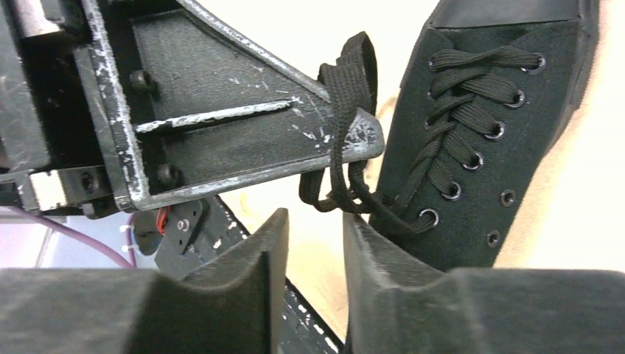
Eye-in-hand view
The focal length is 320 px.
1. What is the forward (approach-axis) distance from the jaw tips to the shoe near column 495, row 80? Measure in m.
0.043 m.
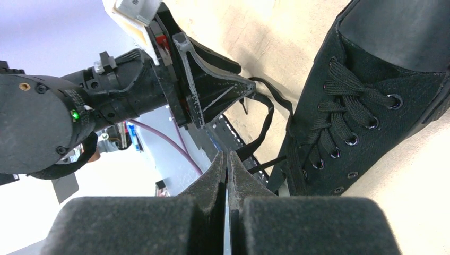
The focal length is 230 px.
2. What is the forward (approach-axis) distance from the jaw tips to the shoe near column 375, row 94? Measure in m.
0.016 m.
